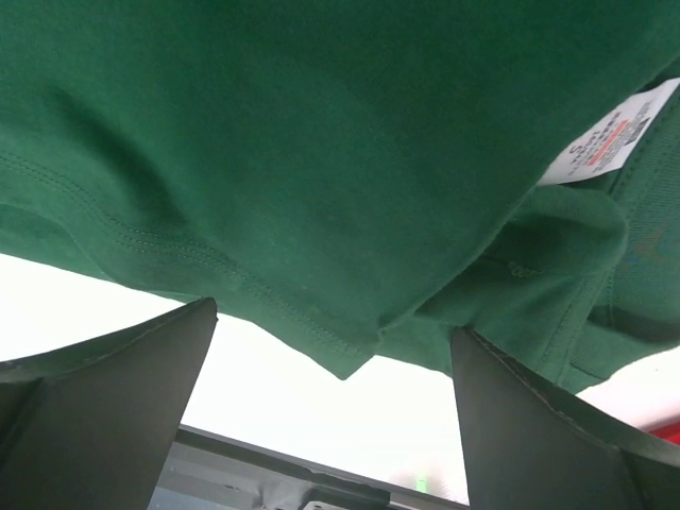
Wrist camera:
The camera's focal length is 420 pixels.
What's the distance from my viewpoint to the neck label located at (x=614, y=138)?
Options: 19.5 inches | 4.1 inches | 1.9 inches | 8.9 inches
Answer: 4.1 inches
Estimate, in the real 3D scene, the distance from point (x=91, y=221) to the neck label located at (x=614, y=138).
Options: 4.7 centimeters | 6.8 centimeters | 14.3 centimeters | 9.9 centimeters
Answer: 14.3 centimeters
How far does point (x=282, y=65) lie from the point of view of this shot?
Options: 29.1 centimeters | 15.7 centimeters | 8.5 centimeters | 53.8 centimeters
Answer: 8.5 centimeters
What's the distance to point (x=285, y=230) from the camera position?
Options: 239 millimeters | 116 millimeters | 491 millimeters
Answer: 116 millimeters
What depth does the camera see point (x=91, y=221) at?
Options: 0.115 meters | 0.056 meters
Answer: 0.115 meters
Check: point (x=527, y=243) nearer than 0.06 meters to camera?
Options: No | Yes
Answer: No
